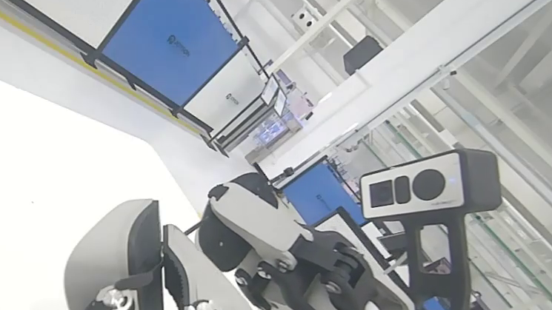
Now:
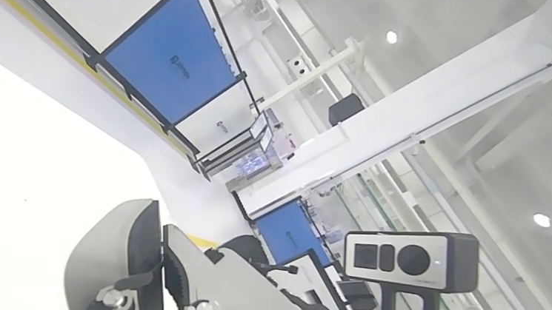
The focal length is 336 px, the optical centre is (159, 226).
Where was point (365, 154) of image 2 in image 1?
[390, 98]
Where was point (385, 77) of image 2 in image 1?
[402, 10]
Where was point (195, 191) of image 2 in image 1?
[214, 169]
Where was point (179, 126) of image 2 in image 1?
[188, 107]
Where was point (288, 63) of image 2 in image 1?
[293, 18]
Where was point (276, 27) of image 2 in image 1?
out of view
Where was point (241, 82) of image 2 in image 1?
[245, 48]
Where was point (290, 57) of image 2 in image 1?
[293, 11]
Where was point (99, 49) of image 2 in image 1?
[95, 45]
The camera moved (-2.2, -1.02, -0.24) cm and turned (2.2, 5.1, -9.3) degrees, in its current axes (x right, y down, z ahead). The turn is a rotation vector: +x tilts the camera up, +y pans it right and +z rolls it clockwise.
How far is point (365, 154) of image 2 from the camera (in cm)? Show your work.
Same point in image 1: (390, 98)
Lens distortion: small
With the camera's turn undone = (390, 98) rotated by (-2.2, -5.1, 9.3) degrees = (361, 153)
Parallax in x = 361 - 365 = -4 px, too small to triangulate
Depth ≈ 319.4 cm
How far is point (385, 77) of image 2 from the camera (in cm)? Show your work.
Same point in image 1: (402, 10)
Lens distortion: small
With the camera's turn undone = (402, 10) rotated by (-2.2, -5.1, 9.3) degrees = (382, 76)
Parallax in x = 382 - 385 = -3 px, too small to triangulate
Depth ≈ 413.4 cm
